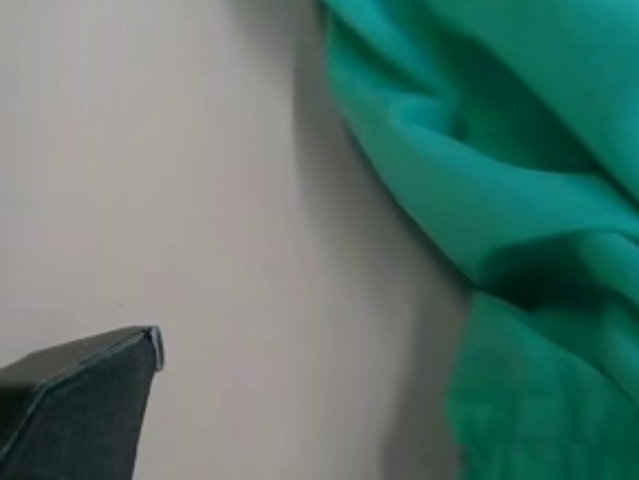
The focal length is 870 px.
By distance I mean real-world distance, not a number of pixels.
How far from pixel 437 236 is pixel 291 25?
66mm

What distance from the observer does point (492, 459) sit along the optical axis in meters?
0.13

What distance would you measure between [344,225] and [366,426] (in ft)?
0.14

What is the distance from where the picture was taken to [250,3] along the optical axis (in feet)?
0.65

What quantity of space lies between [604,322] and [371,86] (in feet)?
0.21

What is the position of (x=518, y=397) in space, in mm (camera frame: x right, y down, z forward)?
(30, 24, 128)

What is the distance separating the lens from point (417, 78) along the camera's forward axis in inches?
6.50

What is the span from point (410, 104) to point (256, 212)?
0.116 ft

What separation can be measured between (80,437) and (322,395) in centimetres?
7.0

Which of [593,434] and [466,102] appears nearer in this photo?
[593,434]

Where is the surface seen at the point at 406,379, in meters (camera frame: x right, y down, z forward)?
(0.016, 0.025, 0.151)

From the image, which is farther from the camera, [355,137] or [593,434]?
[355,137]

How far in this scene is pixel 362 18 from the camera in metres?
0.17

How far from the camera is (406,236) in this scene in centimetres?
17.0

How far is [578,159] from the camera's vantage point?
0.495ft

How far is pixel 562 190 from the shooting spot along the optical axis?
5.51 inches

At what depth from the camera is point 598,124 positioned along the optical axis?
0.14 m

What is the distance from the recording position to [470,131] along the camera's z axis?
0.535 feet

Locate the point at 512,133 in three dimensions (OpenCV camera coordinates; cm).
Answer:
(3.6, -2.0, 15.9)

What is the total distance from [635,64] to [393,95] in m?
0.04
